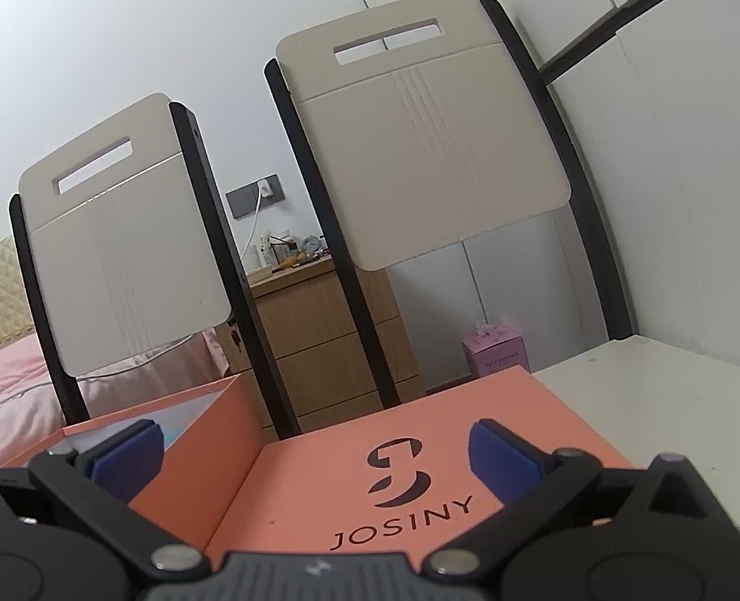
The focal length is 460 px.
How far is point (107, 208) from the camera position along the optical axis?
56.9cm

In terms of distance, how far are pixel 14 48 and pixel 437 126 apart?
5.937 ft

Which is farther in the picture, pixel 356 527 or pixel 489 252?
pixel 489 252

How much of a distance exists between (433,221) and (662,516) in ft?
1.680

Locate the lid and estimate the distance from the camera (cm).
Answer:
(409, 472), 35.3 cm

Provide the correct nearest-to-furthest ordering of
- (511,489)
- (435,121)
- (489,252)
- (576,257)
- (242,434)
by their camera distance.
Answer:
(511,489) → (242,434) → (435,121) → (576,257) → (489,252)

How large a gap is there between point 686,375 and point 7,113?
205.3 centimetres

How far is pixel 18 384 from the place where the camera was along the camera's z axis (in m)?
0.894

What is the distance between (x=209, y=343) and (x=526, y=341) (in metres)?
0.830

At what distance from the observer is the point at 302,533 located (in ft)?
1.009

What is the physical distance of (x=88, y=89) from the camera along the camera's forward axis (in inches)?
51.67

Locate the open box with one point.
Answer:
[196, 434]

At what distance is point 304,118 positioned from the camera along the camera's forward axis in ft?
1.816

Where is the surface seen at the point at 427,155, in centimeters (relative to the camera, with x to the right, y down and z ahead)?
(7.2, -17.5, 55.3)

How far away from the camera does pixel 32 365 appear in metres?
0.931

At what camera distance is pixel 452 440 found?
1.261 feet

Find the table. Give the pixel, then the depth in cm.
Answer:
(674,397), 36.1 cm

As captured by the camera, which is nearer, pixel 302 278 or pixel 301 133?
pixel 301 133

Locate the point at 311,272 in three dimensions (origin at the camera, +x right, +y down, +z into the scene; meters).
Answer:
(-0.124, -0.060, 1.006)

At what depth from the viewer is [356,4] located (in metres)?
1.333
